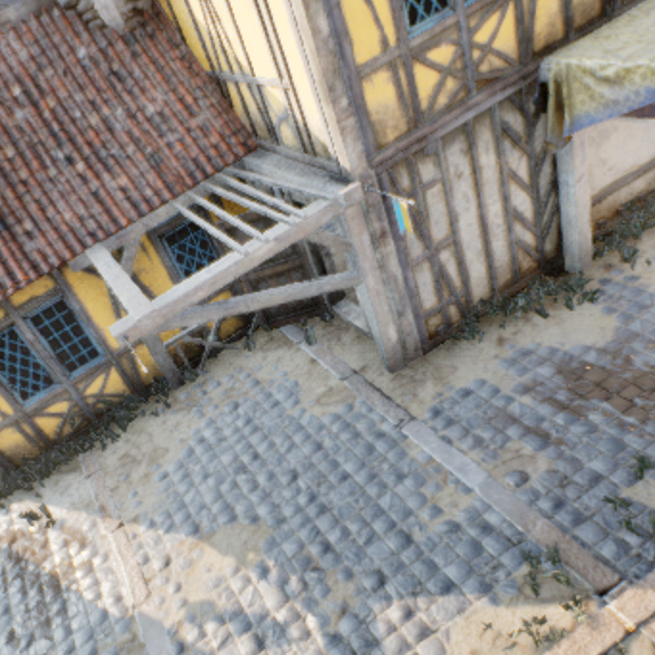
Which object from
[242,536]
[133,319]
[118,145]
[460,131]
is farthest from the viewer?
[118,145]

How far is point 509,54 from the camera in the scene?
8.02 meters

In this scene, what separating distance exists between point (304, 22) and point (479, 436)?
16.5 ft

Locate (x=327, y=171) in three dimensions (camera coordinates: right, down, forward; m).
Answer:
(-0.05, -1.90, 8.04)

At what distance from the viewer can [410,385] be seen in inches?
348

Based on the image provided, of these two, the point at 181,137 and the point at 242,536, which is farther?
the point at 181,137

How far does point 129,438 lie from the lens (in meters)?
9.76

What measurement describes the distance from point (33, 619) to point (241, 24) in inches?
316

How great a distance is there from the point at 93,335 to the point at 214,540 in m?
4.10

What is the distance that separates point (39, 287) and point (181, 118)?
334 centimetres

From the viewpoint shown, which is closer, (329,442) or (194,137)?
(329,442)

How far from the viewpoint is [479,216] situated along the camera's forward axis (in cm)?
881

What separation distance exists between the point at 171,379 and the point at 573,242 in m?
6.55

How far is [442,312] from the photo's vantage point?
360 inches

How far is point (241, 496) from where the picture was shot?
8041 mm

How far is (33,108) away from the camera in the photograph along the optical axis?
9.19 metres

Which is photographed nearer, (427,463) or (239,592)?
(239,592)

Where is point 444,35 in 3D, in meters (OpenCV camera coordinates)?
(1.24, -3.19, 7.45)

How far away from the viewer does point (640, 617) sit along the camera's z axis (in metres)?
5.51

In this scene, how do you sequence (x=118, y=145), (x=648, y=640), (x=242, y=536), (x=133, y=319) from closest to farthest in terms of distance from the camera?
(x=648, y=640) < (x=133, y=319) < (x=242, y=536) < (x=118, y=145)

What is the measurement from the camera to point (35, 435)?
9717mm

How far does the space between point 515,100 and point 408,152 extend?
165 centimetres

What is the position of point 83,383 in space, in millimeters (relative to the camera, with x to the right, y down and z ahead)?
(-4112, 950, 9853)
